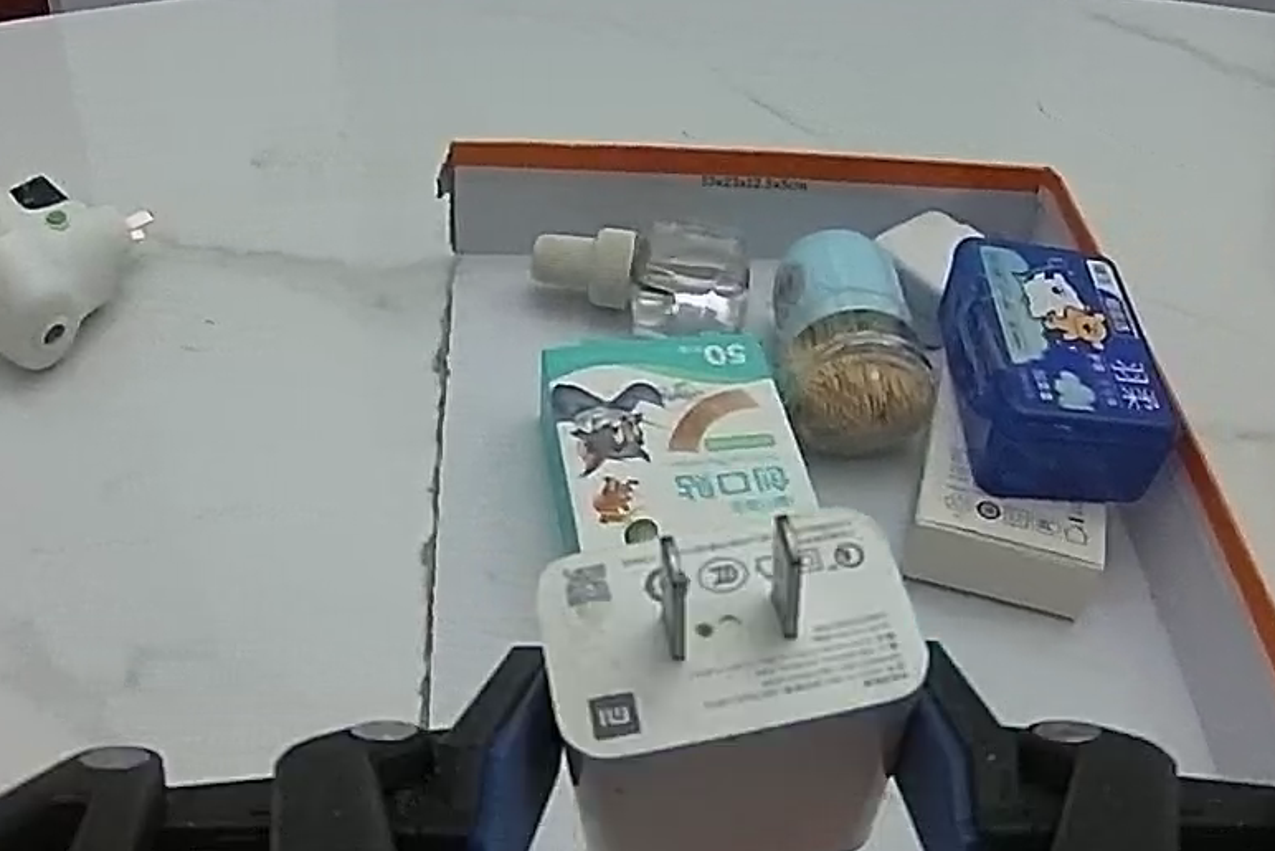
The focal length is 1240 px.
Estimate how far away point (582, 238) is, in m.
0.429
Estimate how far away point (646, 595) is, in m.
0.129
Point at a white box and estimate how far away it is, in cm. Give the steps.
Pixel: (1029, 552)
Opposite edges: (920, 479), (1108, 526)
Span in the image = √((1108 − 920)² + (526 − 479)²) = 194 px
Physical span ≈ 5.9 cm
Depth = focal length × physical span / span in the image = 1240 × 5.9 / 194 = 37.7 cm
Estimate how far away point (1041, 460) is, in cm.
35.4
